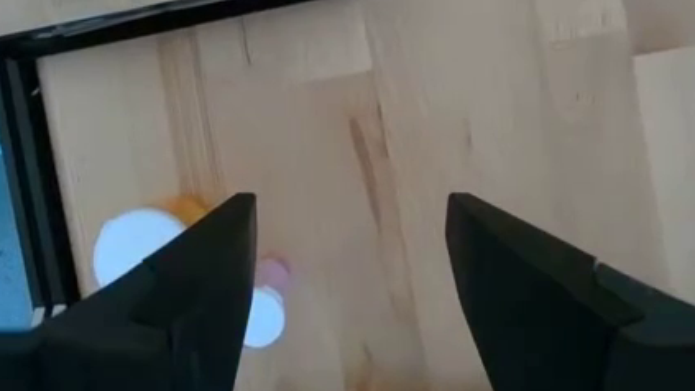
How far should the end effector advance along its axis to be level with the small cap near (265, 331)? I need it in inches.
about 3.9 in
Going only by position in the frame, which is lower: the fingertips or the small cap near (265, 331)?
the small cap near (265, 331)
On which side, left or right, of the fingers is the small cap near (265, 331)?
left
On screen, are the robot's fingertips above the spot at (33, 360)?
yes
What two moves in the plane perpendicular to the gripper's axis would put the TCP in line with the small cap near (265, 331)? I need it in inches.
1.3 in left, 4.8 in down
